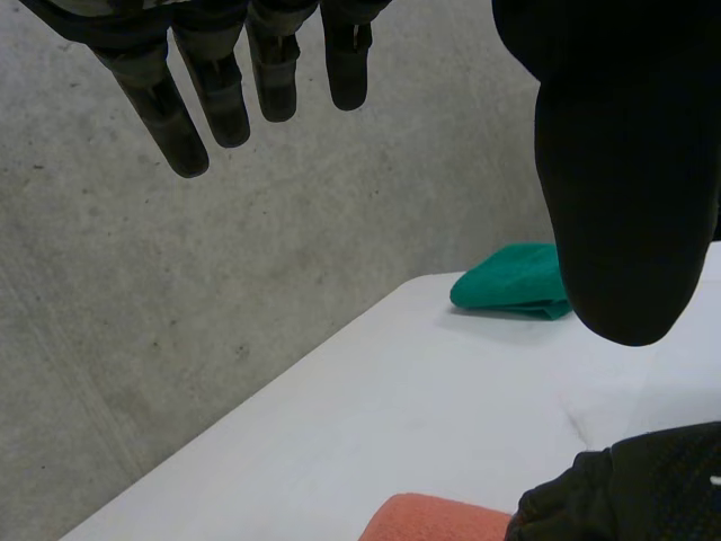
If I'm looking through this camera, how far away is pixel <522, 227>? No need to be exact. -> Around 141 cm.
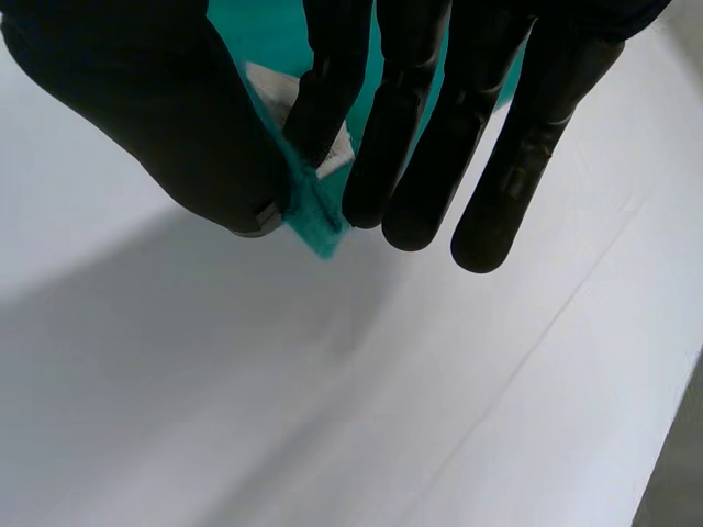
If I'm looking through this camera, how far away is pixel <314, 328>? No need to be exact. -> Around 21 cm.
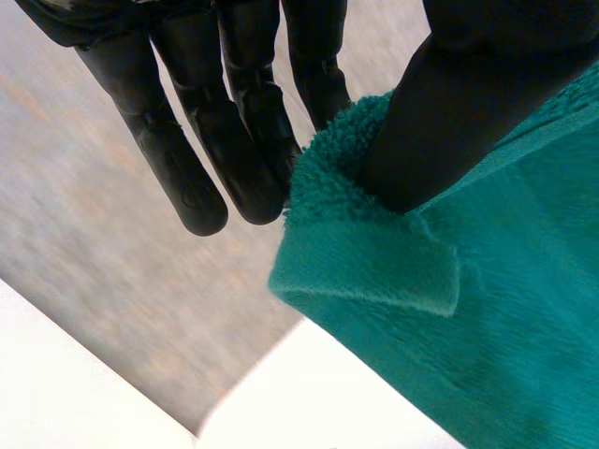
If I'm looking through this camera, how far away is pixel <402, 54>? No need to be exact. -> Around 72 cm.
